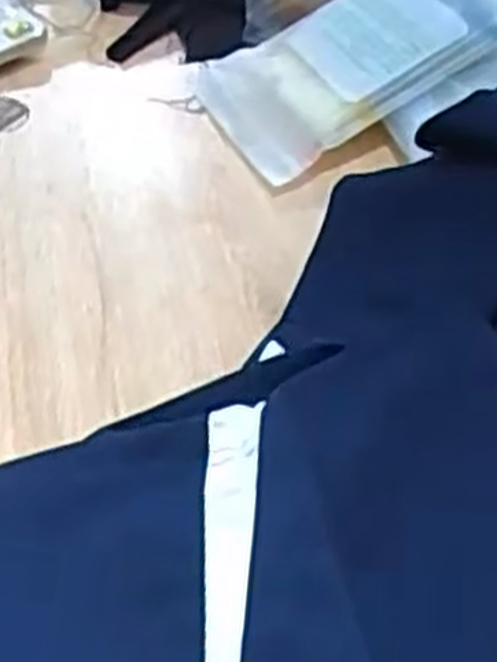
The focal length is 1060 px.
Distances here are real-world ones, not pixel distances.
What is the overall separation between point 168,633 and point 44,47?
1.466 ft

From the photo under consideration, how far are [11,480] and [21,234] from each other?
0.521 ft

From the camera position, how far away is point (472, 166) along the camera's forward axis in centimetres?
47.9

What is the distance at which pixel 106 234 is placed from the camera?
0.54 meters

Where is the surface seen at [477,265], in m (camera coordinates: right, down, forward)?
(0.098, -0.028, 0.454)

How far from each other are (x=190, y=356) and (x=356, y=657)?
0.16 metres

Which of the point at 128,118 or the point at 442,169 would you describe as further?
the point at 128,118

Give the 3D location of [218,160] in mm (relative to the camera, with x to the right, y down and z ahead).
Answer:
(-16, -95, 582)

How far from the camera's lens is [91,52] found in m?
0.71

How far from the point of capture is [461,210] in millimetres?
476

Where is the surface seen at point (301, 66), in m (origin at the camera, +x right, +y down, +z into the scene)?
(0.030, -0.148, 0.581)

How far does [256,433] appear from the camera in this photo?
1.469 feet

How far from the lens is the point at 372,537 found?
40.4 centimetres

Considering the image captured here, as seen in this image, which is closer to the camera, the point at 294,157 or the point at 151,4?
the point at 294,157

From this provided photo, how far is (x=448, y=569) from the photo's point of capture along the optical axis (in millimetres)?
389

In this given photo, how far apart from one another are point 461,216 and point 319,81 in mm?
142

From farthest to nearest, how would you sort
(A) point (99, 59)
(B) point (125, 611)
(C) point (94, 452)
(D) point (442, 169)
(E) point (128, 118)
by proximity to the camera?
(A) point (99, 59)
(E) point (128, 118)
(D) point (442, 169)
(C) point (94, 452)
(B) point (125, 611)

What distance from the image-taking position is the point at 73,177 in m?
0.57

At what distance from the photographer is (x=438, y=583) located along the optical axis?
0.39 meters

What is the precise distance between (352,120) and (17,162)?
0.608 ft

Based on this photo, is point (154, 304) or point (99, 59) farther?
point (99, 59)

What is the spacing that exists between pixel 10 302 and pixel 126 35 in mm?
276

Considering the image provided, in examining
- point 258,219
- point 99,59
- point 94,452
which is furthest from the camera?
point 99,59
